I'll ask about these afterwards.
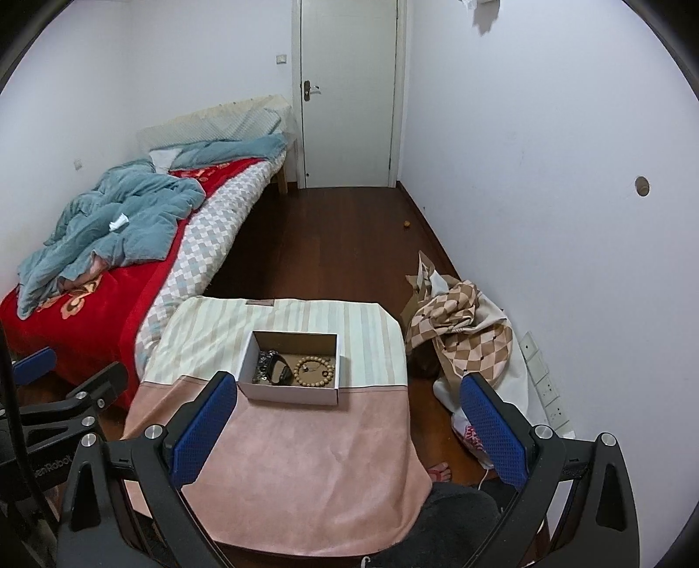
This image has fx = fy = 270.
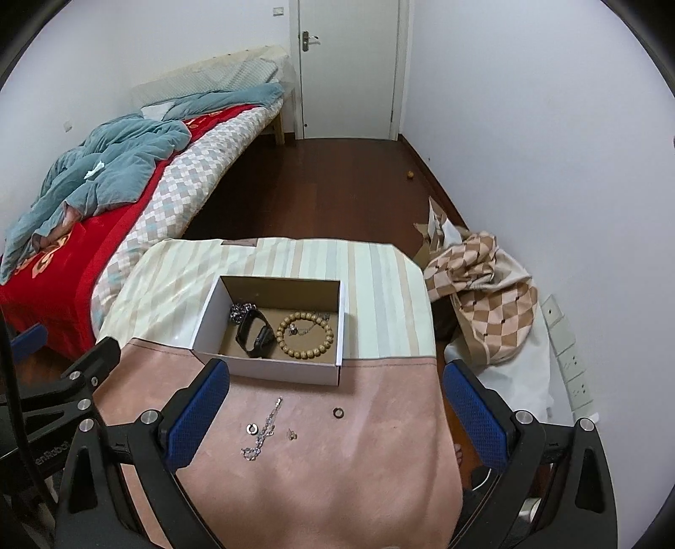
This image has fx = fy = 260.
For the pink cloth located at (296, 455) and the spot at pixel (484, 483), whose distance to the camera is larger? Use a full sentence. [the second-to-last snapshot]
Between the spot at pixel (484, 483) and the pink cloth located at (296, 455), the one that lies farther from the camera is the spot at pixel (484, 483).
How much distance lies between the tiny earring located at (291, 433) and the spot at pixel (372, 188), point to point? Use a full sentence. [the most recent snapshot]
As the crow flies, the tiny earring located at (291, 433) to the spot at pixel (372, 188) is 148.1 cm.
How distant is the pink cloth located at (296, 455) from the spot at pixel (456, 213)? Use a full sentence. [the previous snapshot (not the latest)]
The direct distance between the spot at pixel (456, 213) and the pink cloth located at (296, 455) works out to 135.6 cm.
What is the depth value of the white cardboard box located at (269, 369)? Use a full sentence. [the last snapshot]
From the lens, the white cardboard box located at (269, 369) is about 28.9 cm away.
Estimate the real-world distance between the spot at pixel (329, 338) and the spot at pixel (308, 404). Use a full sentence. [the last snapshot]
distance from the spot at pixel (329, 338) to the spot at pixel (308, 404) is roughly 9.6 cm
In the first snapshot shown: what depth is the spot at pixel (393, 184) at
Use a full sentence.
The spot at pixel (393, 184) is at a depth of 246.5 cm.
